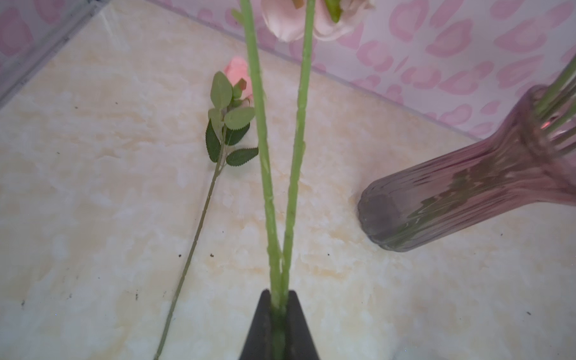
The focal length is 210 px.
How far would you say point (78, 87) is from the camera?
11.06 inches

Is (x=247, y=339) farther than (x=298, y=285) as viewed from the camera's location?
No

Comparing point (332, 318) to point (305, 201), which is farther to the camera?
point (305, 201)

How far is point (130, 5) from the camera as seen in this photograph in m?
0.364

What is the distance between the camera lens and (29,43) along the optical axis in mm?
321

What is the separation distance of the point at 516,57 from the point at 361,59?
0.841 ft

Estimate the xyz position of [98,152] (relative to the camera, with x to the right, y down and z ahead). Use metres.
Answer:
(-0.239, -0.032, 0.258)

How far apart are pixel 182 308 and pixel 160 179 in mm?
147

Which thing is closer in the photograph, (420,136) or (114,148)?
(114,148)

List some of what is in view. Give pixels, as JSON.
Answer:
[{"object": "loose pink rose", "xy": [239, 75]}]

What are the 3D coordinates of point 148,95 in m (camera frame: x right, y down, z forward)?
(-0.208, -0.117, 0.308)

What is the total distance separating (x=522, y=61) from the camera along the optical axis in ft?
1.319

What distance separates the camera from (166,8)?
0.406 m

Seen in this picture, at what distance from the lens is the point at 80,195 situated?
9.25 inches

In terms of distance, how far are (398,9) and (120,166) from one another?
1.562 ft

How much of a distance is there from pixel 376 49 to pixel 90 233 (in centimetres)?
52.0

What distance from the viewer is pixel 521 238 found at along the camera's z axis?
43.5cm

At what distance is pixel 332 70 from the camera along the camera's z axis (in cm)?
46.9
